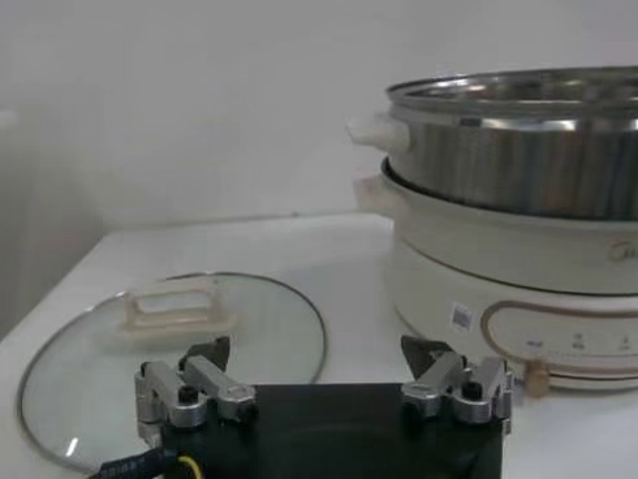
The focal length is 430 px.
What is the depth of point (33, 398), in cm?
36.6
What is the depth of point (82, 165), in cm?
67.8
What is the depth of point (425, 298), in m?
0.374
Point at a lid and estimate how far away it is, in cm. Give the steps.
Position in the image: (74, 401)
Endpoints: (19, 418), (307, 299)
Size in the image = sqrt((307 - 19)^2 + (418 - 299)^2) = 312 px
Real size ≈ 28.6 cm
Depth = focal length * real size / size in the image = 430 * 28.6 / 312 = 39.4 cm
